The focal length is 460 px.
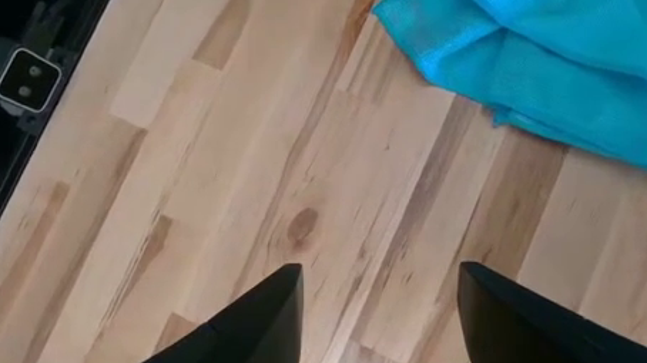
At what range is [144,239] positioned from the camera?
0.37 m

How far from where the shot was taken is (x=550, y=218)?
0.31 m

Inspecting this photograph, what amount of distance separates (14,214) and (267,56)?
257 mm

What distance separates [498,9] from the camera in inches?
12.75

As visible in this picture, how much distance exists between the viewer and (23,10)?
0.74 metres

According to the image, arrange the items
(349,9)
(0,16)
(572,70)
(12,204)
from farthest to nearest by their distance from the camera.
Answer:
(0,16), (12,204), (349,9), (572,70)

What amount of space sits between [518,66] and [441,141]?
0.07 meters

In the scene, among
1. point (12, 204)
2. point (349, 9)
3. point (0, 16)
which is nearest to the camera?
point (349, 9)

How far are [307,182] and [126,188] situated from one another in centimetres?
15.4

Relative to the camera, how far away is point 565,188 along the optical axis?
310 millimetres

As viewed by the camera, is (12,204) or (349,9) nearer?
(349,9)

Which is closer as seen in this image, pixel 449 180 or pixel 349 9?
pixel 449 180

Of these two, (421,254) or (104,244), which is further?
(104,244)

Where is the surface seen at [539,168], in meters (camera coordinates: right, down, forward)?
(0.151, -0.009, 0.317)

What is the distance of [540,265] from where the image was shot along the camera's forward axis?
0.30 m

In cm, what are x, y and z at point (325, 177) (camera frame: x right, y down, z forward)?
(0.2, -0.3, 35.0)

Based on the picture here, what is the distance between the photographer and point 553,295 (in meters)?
0.30

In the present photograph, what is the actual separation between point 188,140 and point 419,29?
20.1 centimetres

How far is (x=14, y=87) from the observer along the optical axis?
1.240 feet

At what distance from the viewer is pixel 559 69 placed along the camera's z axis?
1.025 ft

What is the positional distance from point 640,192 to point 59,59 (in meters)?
0.47

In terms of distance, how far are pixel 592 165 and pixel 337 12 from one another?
0.731ft

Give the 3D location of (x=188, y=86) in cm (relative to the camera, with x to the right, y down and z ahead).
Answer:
(-11.1, -7.9, 39.1)
